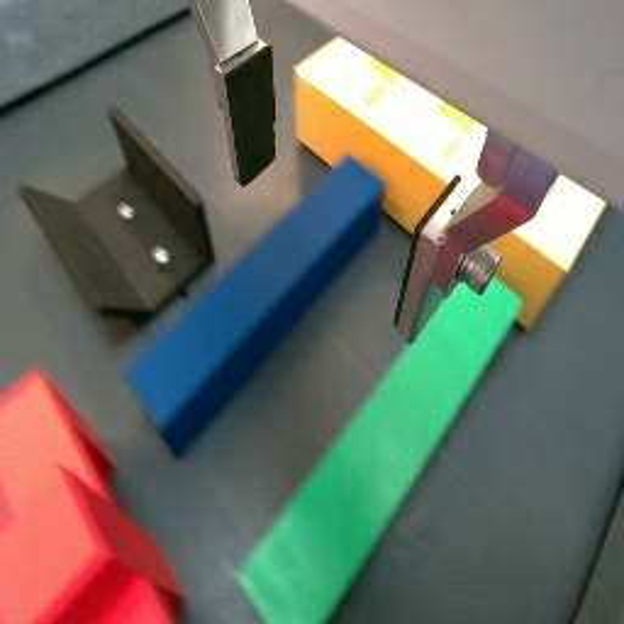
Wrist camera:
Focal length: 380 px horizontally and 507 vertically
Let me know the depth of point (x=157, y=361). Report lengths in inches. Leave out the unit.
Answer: 8.5
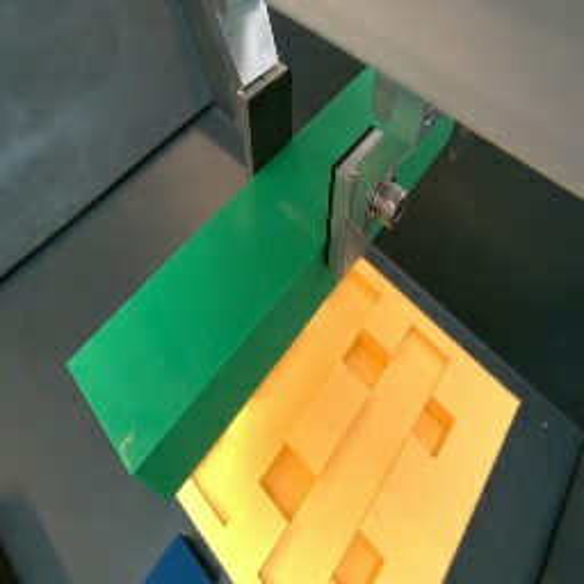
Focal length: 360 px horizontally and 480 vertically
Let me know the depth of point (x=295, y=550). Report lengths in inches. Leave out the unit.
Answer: 10.3
